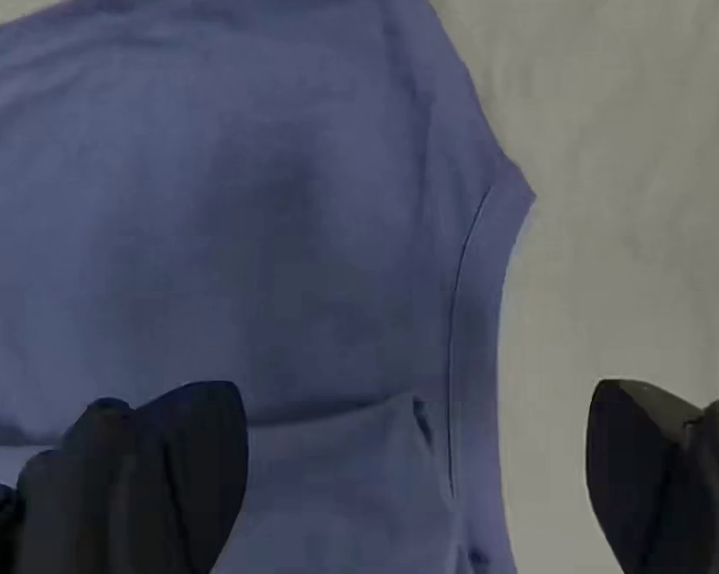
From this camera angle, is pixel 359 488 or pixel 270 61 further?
pixel 270 61

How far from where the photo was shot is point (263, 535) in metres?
0.17

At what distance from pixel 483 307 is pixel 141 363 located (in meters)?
0.14

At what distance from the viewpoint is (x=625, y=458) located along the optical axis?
0.302 ft

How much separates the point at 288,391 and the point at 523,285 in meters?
0.10

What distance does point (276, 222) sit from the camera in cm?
20.4

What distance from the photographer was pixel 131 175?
0.22 m

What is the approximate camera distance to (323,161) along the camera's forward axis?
8.27 inches

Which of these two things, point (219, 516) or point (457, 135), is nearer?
point (219, 516)

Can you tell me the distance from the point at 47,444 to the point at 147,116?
0.17 metres

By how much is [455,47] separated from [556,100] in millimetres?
58

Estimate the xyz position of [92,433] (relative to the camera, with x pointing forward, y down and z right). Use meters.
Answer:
(0.074, 0.026, -0.044)

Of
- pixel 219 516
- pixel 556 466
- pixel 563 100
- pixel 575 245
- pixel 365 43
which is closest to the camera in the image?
pixel 219 516

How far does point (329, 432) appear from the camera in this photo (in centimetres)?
17.6

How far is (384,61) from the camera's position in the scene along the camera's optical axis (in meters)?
0.22

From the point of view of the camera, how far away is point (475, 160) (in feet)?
0.66

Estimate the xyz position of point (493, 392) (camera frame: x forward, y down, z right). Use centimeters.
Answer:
(17.1, 3.9, 4.7)

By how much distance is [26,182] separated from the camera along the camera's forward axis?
23.5 centimetres

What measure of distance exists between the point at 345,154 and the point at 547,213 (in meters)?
0.09

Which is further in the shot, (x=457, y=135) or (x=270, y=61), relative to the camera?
(x=270, y=61)

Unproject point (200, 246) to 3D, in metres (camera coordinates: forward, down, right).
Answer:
(0.206, -0.016, -0.069)

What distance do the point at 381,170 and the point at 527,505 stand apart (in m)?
0.14

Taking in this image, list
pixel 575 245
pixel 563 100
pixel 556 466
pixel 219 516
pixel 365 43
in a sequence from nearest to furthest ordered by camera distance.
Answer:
pixel 219 516 → pixel 556 466 → pixel 575 245 → pixel 563 100 → pixel 365 43
